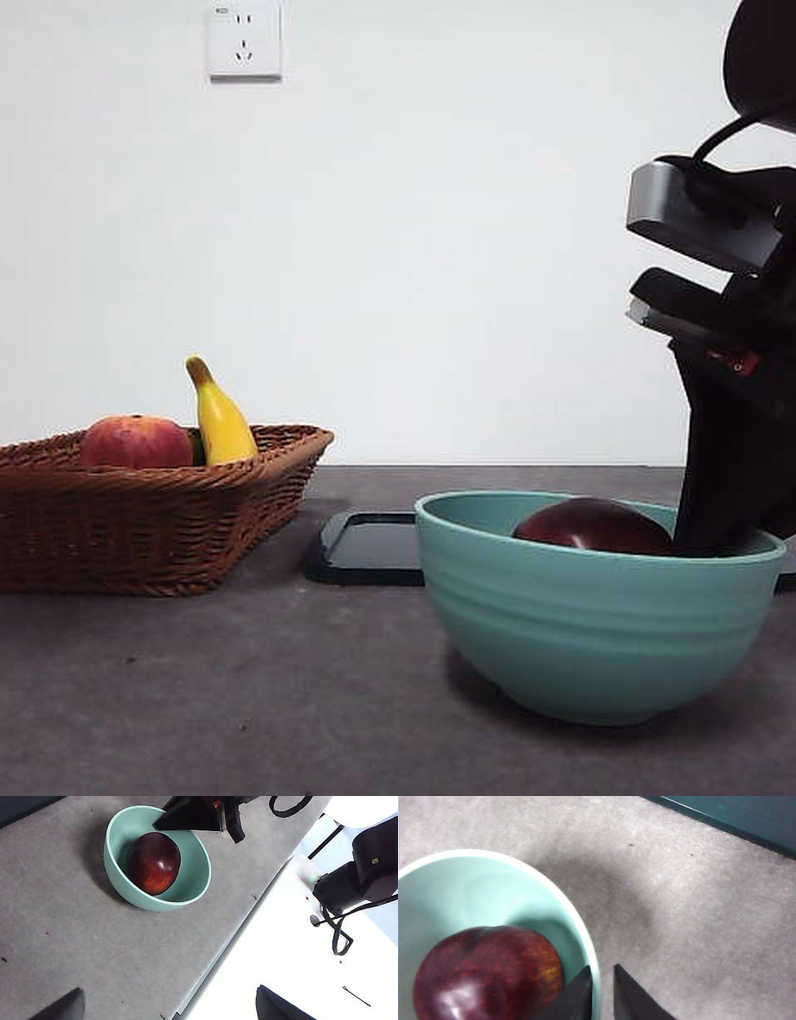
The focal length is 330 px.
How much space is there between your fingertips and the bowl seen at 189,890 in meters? 0.255 m
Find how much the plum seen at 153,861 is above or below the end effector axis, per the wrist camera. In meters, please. 0.006 m up
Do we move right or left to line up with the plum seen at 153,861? left
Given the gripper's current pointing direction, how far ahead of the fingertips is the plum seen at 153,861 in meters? 0.223 m
